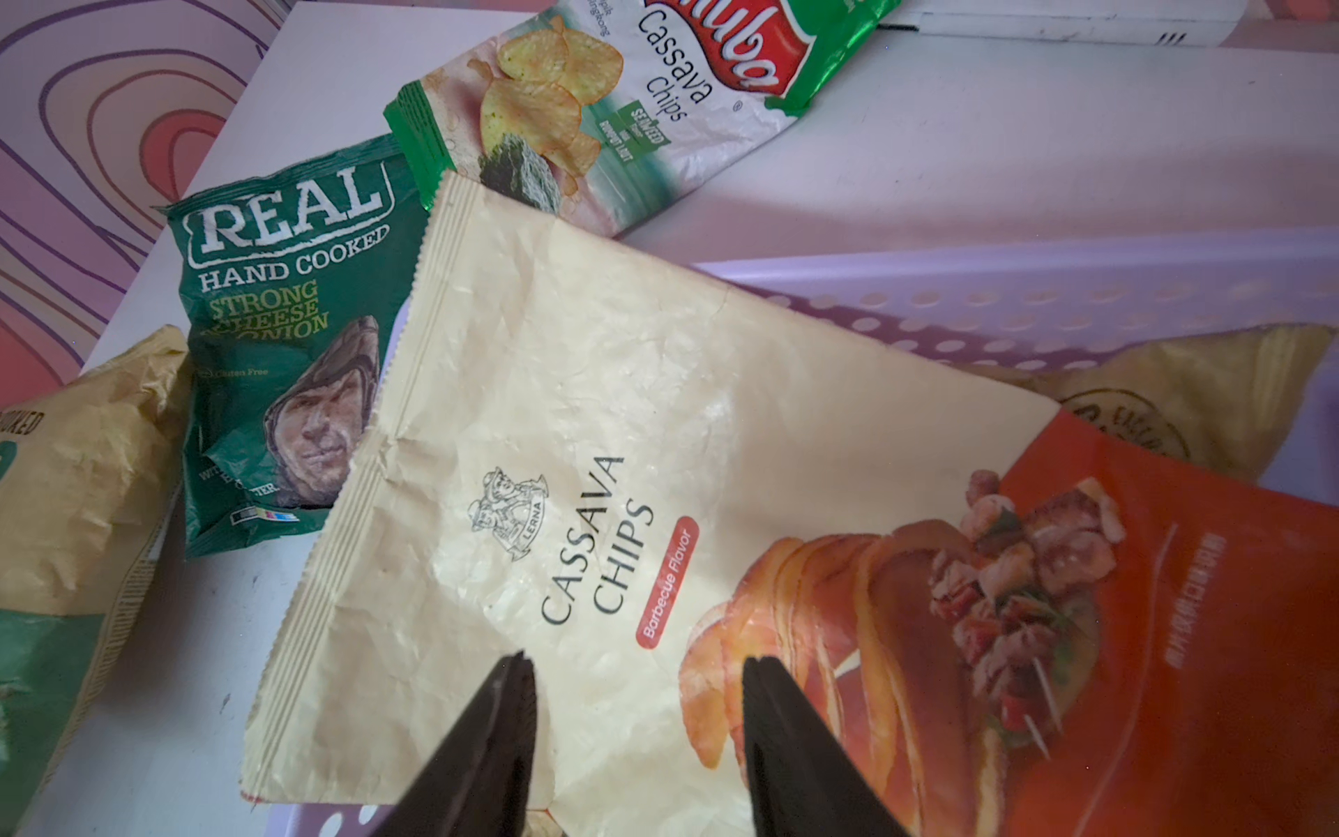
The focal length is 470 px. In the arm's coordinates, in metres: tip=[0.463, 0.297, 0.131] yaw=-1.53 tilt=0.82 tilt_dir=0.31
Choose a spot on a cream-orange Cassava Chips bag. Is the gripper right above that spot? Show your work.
Cream-orange Cassava Chips bag: at (614, 449)
Spot straight below the gripper: (702, 650)
Error right in the picture ≈ -0.026 m
Error up in the picture ≈ 0.059 m
Picture right, in the arm's axes = (cos(yaw), sin(yaw)) = (cos(-1.53), sin(-1.53)) = (0.041, -0.999)
Picture up, in the arm's axes = (-sin(yaw), cos(yaw)) = (0.999, 0.041)
Move = error right × picture right + error up × picture up = -0.026 × (0.041, -0.999) + 0.059 × (0.999, 0.041) = (0.058, 0.028) m
Target = tip + move = (0.463, 0.297) + (0.058, 0.028) = (0.521, 0.325) m
Distance to move = √(0.058² + 0.028²) = 0.064 m
Lined up (within 0.02 m)? 0.064 ≥ 0.02, so no
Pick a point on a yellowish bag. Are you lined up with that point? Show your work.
Yellowish bag: at (1195, 390)
Spot straight below the gripper: (702, 650)
Error right in the picture ≈ 0.142 m
Error up in the picture ≈ 0.067 m
Picture right, in the arm's axes = (cos(yaw), sin(yaw)) = (cos(-1.53), sin(-1.53)) = (0.041, -0.999)
Picture up, in the arm's axes = (-sin(yaw), cos(yaw)) = (0.999, 0.041)
Move = error right × picture right + error up × picture up = 0.142 × (0.041, -0.999) + 0.067 × (0.999, 0.041) = (0.073, -0.139) m
Target = tip + move = (0.463, 0.297) + (0.073, -0.139) = (0.536, 0.158) m
Distance to move = √(0.073² + (-0.139)²) = 0.157 m
Lined up (within 0.02 m)? 0.157 ≥ 0.02, so no
